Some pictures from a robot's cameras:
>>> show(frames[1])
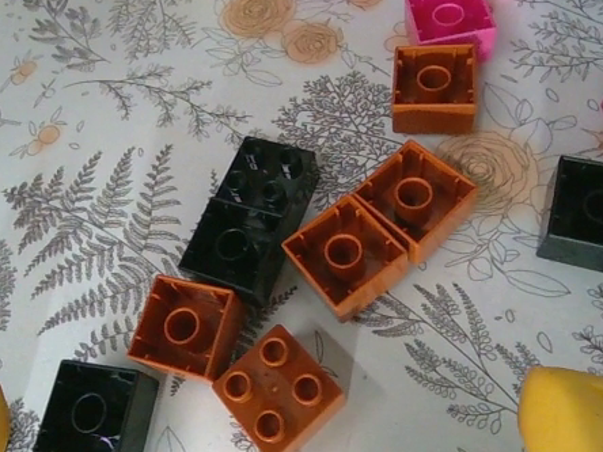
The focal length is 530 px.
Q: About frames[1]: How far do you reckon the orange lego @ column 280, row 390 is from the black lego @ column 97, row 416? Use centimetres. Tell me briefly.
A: I'd say 6.5cm.
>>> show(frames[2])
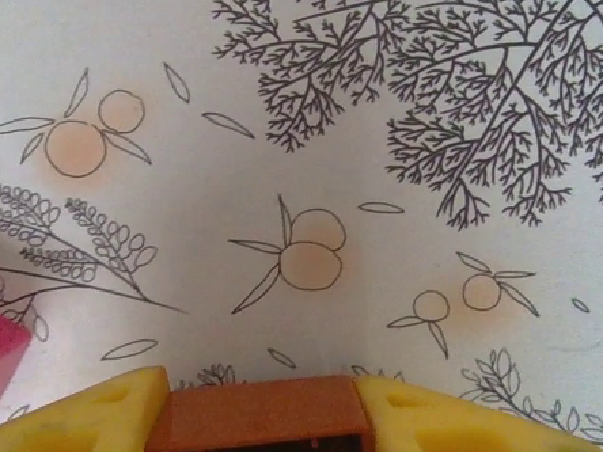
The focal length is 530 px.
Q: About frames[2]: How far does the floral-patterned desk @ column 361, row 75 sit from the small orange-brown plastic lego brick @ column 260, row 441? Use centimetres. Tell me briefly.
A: Approximately 6.1cm.
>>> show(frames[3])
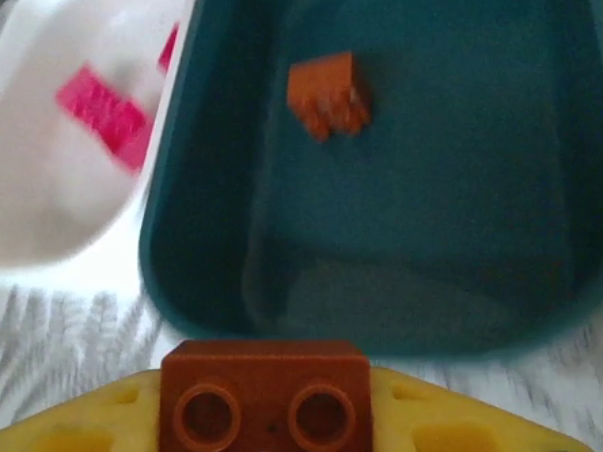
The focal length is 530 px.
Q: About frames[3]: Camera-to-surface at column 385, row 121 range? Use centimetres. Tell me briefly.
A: Maybe 25.8cm.
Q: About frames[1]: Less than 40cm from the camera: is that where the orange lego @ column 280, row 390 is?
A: Yes
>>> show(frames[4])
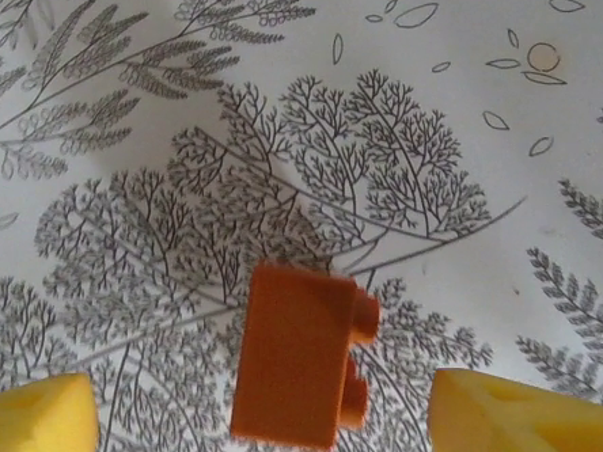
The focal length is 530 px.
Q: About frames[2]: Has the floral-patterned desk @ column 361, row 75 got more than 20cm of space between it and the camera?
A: No
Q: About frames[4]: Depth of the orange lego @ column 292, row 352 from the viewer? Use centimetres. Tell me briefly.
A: Looks like 9.7cm.
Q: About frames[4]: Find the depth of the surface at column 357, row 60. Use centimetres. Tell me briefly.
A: The surface at column 357, row 60 sits about 13.0cm away.
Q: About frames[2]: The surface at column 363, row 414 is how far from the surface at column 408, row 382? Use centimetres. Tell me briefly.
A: approx 2.0cm
